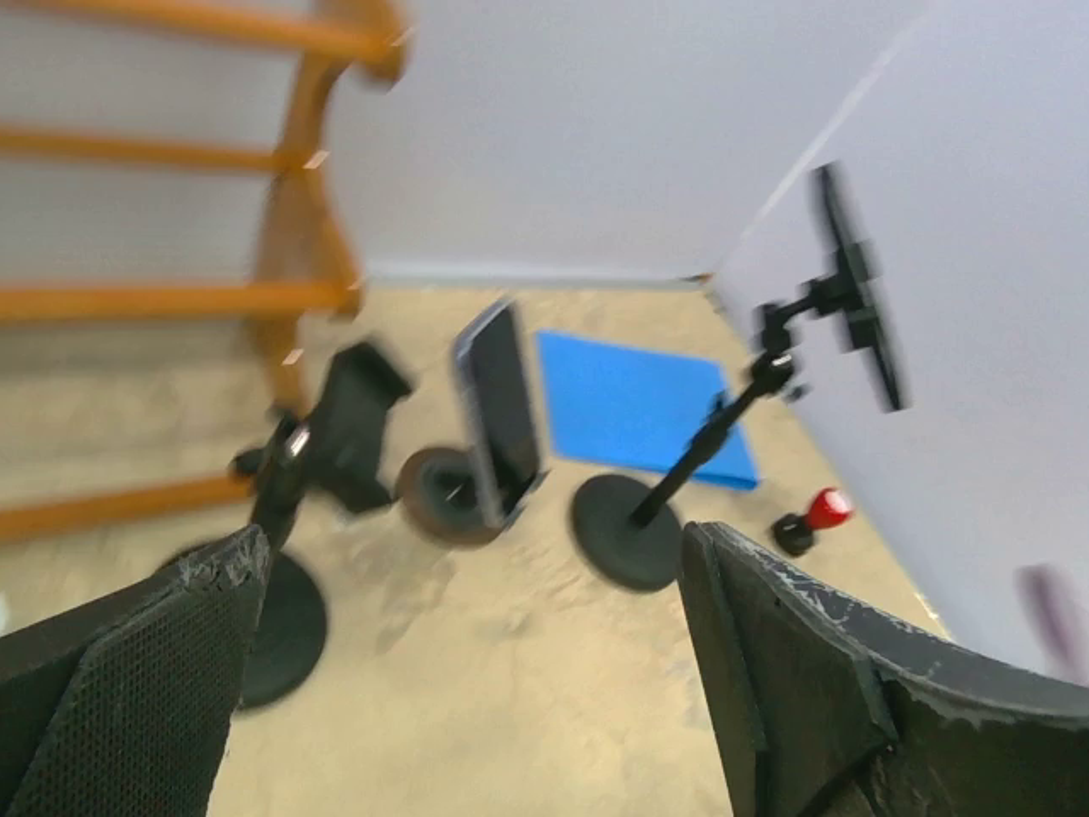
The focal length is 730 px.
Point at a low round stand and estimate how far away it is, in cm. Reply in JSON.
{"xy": [291, 628], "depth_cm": 44.7}
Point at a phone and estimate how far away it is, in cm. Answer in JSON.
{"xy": [507, 475], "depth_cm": 51.3}
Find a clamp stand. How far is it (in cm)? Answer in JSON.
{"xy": [623, 518], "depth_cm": 62.3}
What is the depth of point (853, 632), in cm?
9.1
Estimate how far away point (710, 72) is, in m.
0.694
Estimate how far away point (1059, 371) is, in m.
0.683
